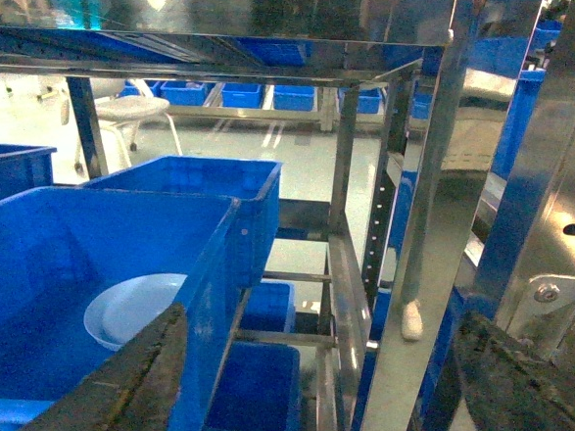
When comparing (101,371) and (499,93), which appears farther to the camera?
(499,93)

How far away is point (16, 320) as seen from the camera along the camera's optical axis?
1.776 feet

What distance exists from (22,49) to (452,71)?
1.549 ft

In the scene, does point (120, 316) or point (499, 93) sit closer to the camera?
point (499, 93)

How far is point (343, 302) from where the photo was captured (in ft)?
2.256

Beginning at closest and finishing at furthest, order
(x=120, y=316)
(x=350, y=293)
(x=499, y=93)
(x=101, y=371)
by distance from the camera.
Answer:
(x=101, y=371) < (x=499, y=93) < (x=120, y=316) < (x=350, y=293)

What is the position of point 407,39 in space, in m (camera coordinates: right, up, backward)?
(0.053, 0.079, -0.179)

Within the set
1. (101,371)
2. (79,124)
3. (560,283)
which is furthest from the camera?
(79,124)

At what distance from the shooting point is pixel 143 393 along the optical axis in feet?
0.243

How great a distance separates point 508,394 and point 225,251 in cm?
44.2

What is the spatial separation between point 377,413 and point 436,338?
87mm

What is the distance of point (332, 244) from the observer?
3.177ft

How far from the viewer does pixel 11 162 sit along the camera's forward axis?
93.8 cm

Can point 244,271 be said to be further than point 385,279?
Yes

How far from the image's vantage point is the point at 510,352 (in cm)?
7.8

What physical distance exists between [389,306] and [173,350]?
18.9cm

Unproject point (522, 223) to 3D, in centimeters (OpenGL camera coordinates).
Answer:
(15.2, -0.5, -25.5)

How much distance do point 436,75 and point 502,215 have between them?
5.37 inches

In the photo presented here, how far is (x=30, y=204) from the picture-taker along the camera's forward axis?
0.581 metres

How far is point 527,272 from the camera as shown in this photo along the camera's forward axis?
26.4 cm

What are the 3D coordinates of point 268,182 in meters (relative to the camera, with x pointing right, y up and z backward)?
(-0.038, 0.066, -0.795)

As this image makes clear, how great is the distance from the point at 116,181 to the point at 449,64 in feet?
2.459

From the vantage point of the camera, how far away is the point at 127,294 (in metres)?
0.600
